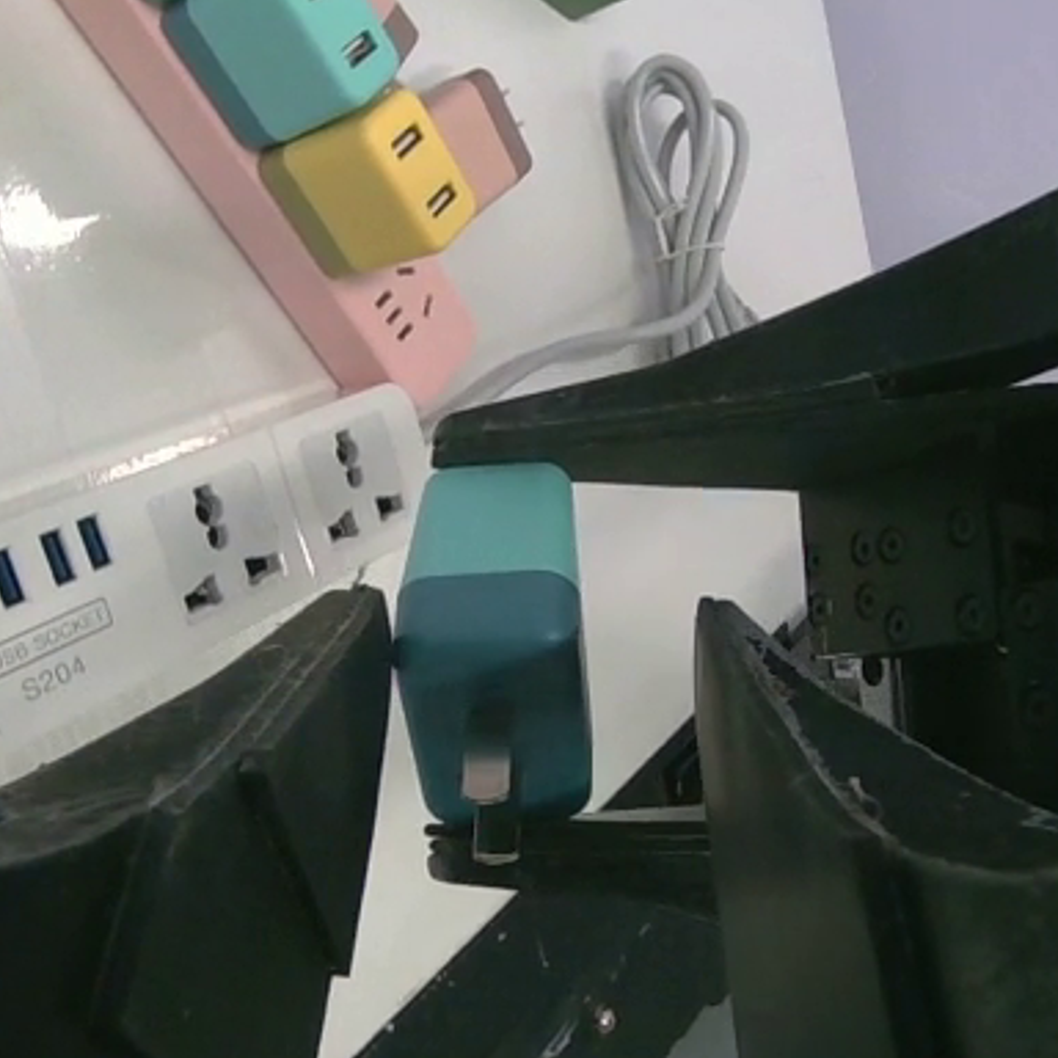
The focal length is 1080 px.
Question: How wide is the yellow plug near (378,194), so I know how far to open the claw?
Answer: 4.8cm

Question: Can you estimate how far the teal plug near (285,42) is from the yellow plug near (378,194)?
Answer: 4.2cm

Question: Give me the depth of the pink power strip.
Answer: 33.6cm

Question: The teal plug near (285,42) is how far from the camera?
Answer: 26.0cm

